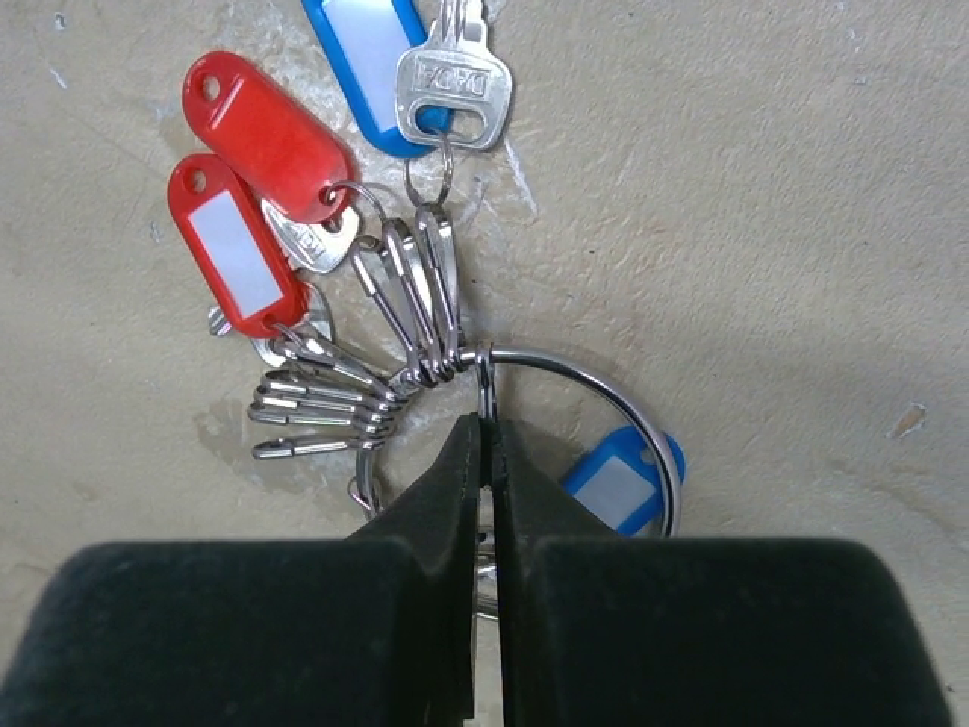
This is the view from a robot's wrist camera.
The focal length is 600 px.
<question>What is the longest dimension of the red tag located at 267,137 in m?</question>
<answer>Roughly 0.050 m.</answer>
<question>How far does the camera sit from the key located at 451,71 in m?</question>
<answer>Roughly 0.129 m.</answer>
